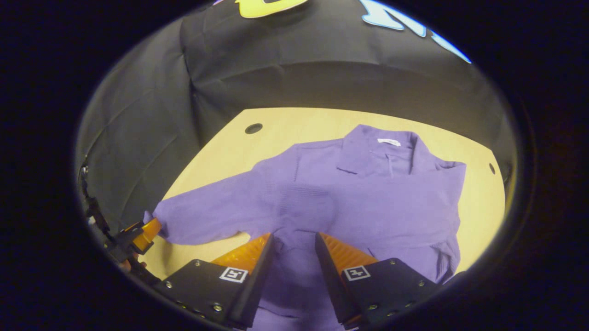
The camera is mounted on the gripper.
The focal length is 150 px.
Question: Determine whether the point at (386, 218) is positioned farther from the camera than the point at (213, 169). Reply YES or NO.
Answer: NO

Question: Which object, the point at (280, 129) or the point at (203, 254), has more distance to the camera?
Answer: point at (280, 129)

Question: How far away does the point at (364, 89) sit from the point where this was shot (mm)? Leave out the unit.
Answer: 341

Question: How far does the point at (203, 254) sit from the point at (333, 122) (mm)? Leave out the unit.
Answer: 469

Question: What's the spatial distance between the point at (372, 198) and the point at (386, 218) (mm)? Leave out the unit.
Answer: 42

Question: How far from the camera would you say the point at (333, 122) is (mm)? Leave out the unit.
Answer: 389

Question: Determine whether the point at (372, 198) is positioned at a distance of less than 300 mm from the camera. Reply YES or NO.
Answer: YES

